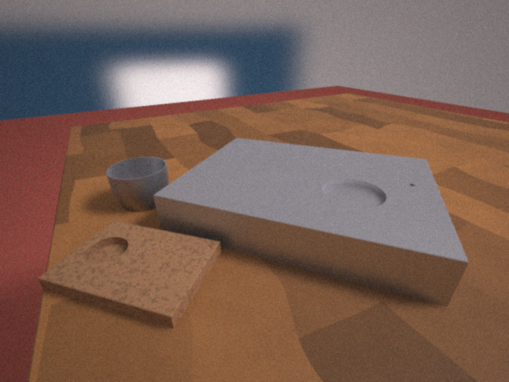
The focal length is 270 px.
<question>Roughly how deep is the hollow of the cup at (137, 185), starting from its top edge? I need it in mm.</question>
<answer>32 millimetres</answer>
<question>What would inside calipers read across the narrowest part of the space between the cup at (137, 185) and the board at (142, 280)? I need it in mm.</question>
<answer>24 millimetres</answer>
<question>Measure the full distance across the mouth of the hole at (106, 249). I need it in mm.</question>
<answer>29 millimetres</answer>
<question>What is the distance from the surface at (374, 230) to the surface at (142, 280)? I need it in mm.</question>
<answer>148 millimetres</answer>
